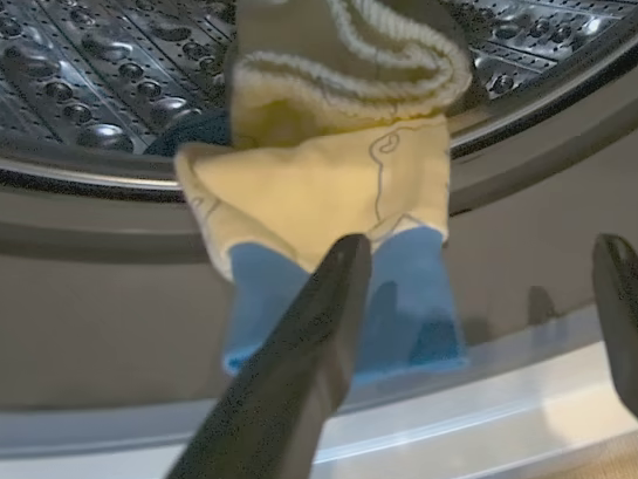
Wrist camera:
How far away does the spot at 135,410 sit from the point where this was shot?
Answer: Roughly 17.9cm
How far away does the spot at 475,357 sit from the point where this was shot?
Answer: Roughly 16.6cm
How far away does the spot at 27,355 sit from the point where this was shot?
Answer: Roughly 17.9cm
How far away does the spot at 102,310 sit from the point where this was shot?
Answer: Roughly 19.4cm
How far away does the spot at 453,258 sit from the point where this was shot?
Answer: Roughly 18.0cm
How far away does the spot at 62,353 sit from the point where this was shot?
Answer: Roughly 18.2cm
